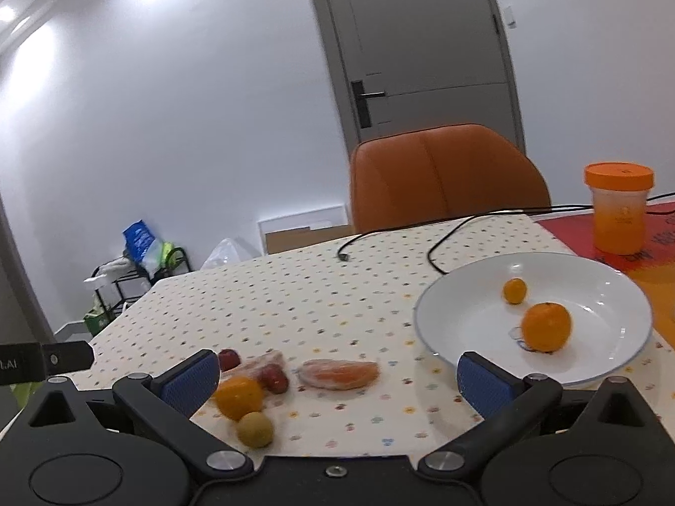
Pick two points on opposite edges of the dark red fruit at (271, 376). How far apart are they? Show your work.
Real size ≈ 2.6 cm
Edge pixels: (265, 366), (281, 393)
Size in pixels = √((281 − 265)² + (393 − 366)²) = 31 px
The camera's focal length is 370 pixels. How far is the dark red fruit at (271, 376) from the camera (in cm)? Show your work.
Distance = focal length × real size ÷ size in pixels = 370 × 2.6 ÷ 31 = 31.0 cm
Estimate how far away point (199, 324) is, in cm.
46.1
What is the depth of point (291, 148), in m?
1.735
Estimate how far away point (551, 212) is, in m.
0.566
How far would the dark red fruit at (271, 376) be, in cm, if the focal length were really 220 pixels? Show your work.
Distance = focal length × real size ÷ size in pixels = 220 × 2.6 ÷ 31 = 18.5 cm
